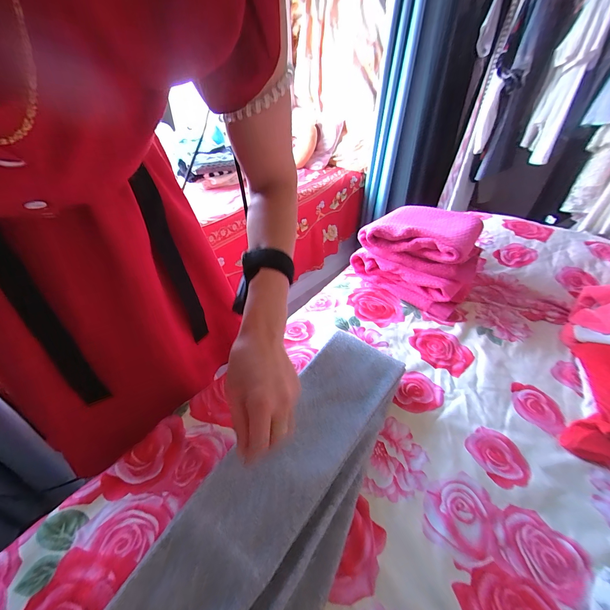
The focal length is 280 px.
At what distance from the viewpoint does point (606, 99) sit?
992mm

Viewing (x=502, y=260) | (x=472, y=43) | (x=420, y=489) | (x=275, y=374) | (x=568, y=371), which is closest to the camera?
(x=275, y=374)

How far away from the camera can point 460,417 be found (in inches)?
16.73

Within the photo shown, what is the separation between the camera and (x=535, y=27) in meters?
1.013

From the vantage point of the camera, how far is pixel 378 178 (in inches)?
53.54

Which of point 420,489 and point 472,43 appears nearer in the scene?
point 420,489

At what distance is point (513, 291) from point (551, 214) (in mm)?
974

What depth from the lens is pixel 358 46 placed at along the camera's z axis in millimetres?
1255

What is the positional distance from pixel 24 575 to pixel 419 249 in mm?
718

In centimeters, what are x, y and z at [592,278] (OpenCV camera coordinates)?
(62.6, -5.8, 61.0)

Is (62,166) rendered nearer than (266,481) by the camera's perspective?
Yes

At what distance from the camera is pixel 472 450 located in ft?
1.274

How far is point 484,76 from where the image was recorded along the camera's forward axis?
1.097 metres

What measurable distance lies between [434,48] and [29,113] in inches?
63.10

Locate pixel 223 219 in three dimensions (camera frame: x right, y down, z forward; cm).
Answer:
(-26.8, -28.2, 92.4)

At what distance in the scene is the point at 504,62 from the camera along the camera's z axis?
102.4 centimetres

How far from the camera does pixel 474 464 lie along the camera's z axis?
1.226ft

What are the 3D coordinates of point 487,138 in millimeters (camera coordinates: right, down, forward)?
(770, -704, 1181)

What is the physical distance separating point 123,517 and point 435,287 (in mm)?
612

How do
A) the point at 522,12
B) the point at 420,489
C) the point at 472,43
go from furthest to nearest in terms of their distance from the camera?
the point at 472,43
the point at 522,12
the point at 420,489

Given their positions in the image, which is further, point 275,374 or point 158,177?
point 158,177

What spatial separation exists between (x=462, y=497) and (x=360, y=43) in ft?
5.451

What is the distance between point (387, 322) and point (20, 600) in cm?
59.5
